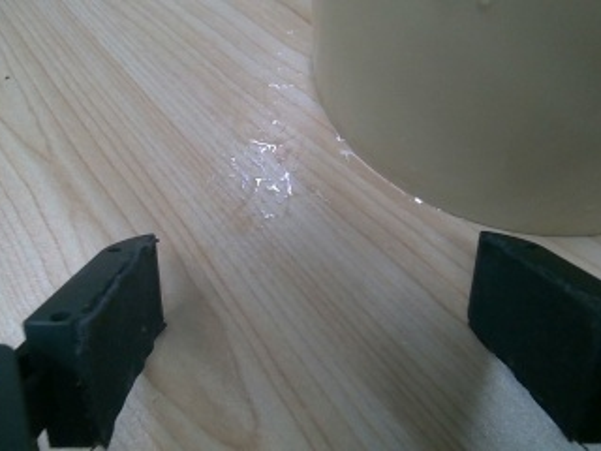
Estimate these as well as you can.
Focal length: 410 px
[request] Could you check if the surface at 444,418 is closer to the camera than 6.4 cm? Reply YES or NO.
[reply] NO
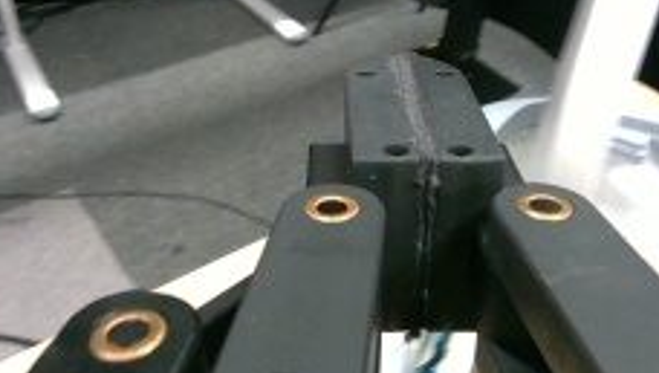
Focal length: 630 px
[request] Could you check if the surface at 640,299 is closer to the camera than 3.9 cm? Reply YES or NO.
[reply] NO
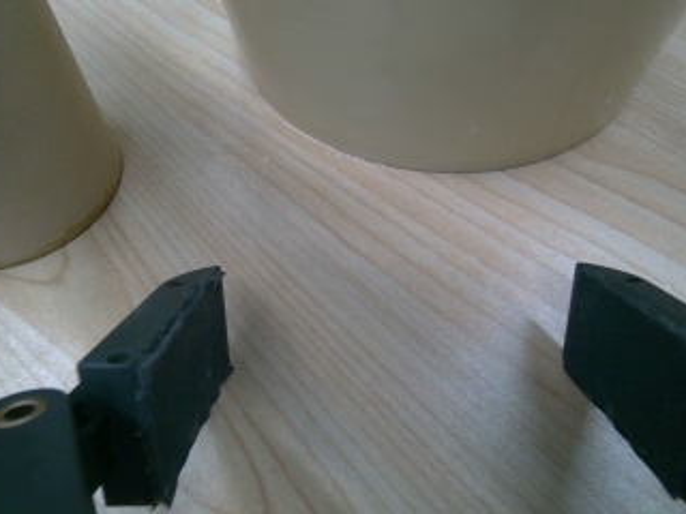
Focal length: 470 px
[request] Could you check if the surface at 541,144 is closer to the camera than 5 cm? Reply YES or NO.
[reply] NO
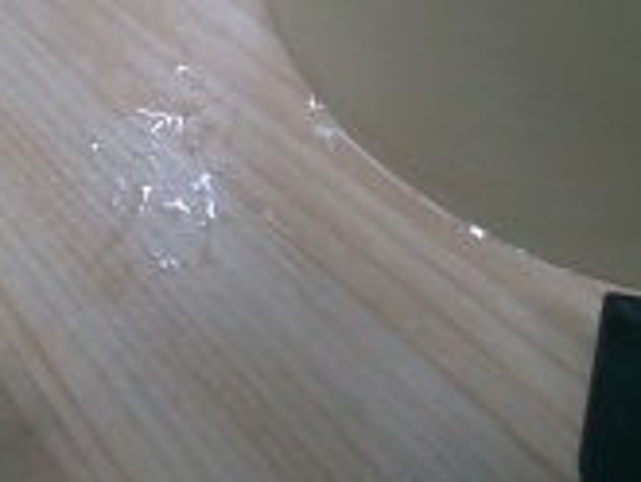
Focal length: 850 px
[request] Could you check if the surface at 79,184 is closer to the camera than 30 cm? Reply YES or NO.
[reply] YES
